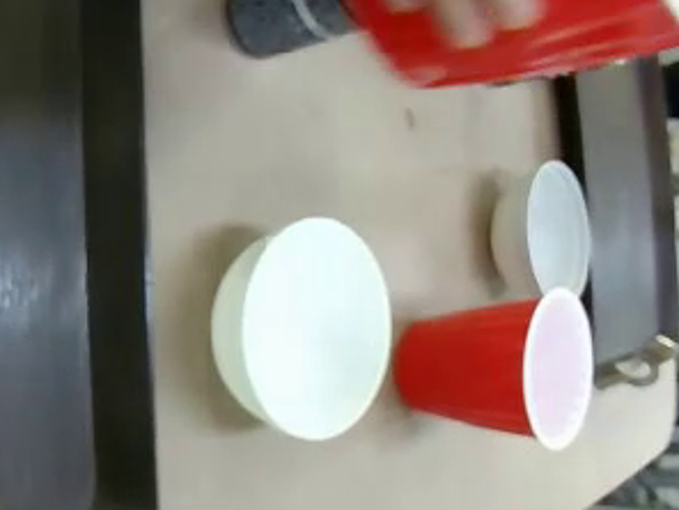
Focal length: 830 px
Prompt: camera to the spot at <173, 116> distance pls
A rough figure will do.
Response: about 43 cm

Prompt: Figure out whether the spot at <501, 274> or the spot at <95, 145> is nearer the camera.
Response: the spot at <95, 145>

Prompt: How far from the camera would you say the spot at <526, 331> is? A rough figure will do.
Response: about 48 cm

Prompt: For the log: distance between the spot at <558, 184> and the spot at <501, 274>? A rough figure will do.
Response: about 9 cm

